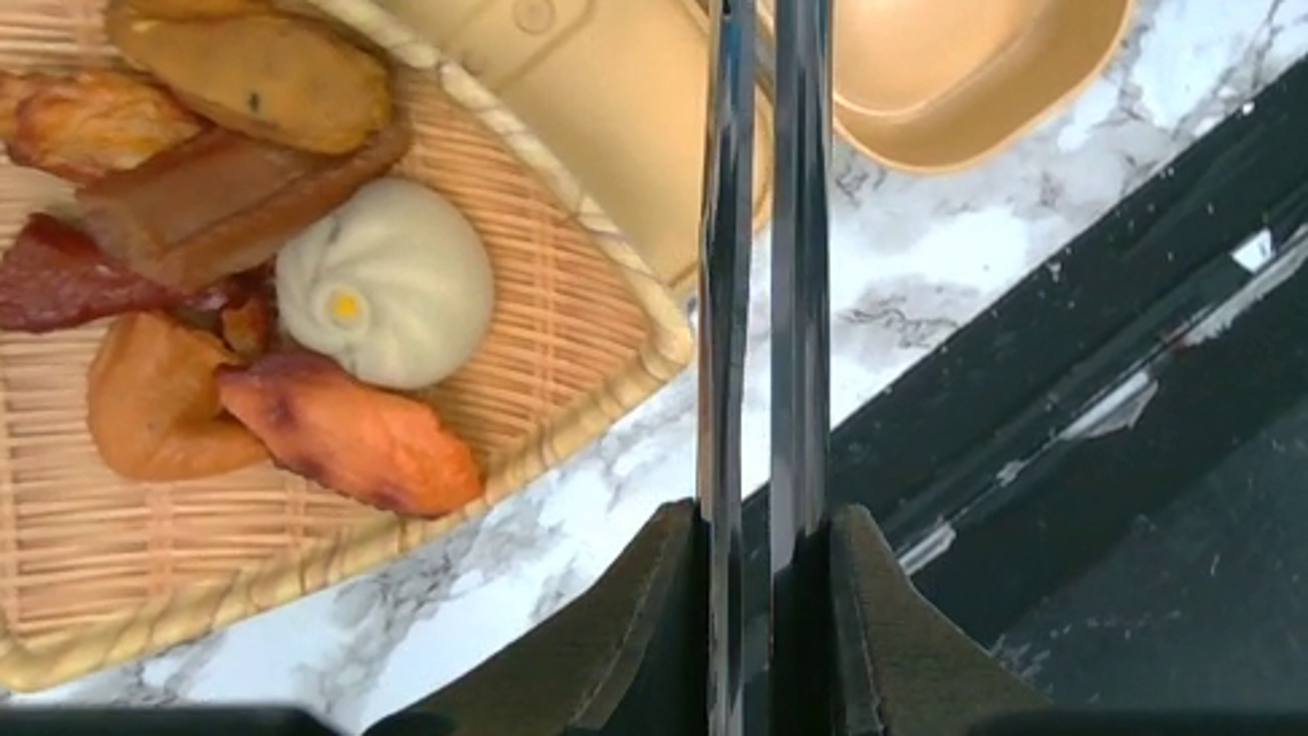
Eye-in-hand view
Input: Could you tell me the width of the food at column 385, row 288, in cm?
Output: My estimate is 5 centimetres.
Input: distance camera the woven tray
Answer in cm.
Output: 31 centimetres.
